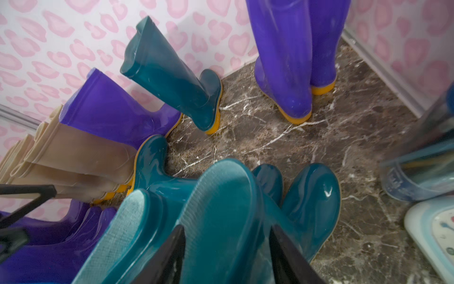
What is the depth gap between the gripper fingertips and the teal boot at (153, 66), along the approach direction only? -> 11 inches.
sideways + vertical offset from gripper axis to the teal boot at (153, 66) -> 6 inches to the left / 3 inches up.
